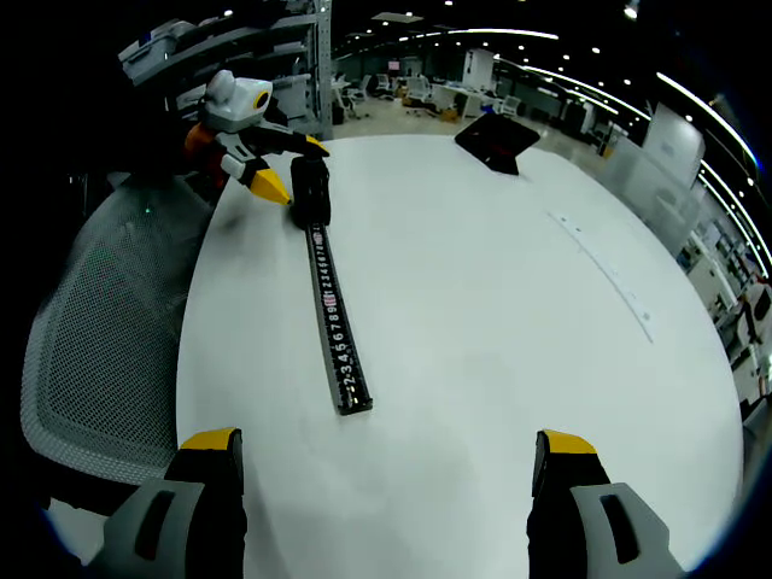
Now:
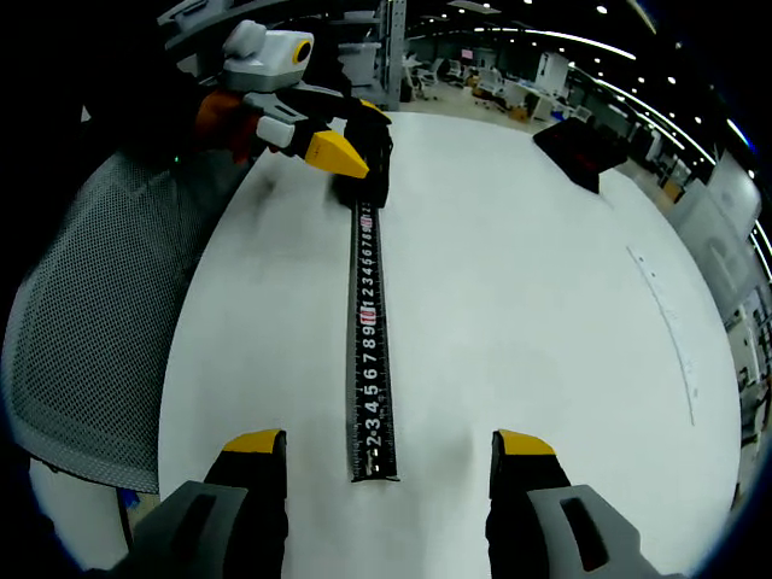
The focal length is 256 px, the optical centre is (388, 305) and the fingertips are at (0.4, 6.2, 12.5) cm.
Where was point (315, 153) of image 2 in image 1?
[256, 187]
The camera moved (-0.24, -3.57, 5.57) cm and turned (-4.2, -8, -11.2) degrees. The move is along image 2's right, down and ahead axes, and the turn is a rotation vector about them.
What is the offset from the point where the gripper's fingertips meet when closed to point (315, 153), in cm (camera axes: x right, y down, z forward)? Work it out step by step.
Match in image 1: (256, 187)
Lens distortion: too large to triangulate
Depth by eye ≈ 15.0 cm
Right of the camera ≈ -5.1 cm
Down from the camera ≈ -10.6 cm
Offset = (right, down, depth) − fingertips = (-5.1, -10.6, 15.0) − (0.4, 6.2, 12.5) = (-5.5, -16.8, 2.5) cm
Between the fingers? no
